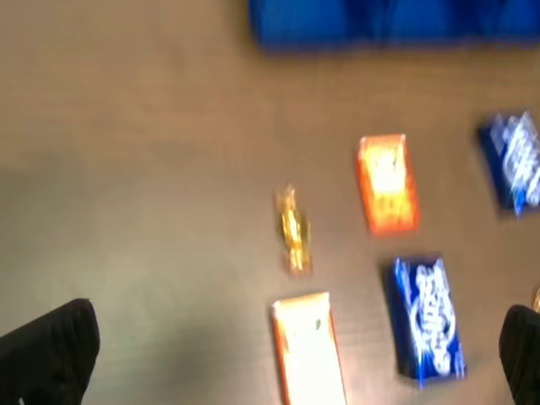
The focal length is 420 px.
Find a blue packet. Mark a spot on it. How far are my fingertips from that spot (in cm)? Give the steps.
Where the fingertips would meet: pixel (292, 327), depth ≈ 9.7 cm
Blue packet: pixel (423, 316), depth ≈ 28.2 cm
Ahead = object depth - fingertip depth = 28.2 - 9.7 = 18.5 cm
Right of the fingertips ≈ 8.9 cm
Down from the fingertips ≈ 6.1 cm
Straight-line distance = √(ahead² + right² + down²) = √(18.5² + 8.9² + 6.1²) = 21.4 cm
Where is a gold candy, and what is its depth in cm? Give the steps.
Position in the image: (294, 222)
Edges: (288, 186), (302, 272)
Span in pixels = √((302 - 288)² + (272 - 186)²) = 87 px
Actual span ≈ 6.5 cm
Depth = focal length · actual span / span in pixels = 420 · 6.5 / 87 = 31.4 cm
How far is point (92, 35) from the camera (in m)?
0.331
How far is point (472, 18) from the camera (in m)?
0.370
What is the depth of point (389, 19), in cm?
33.2
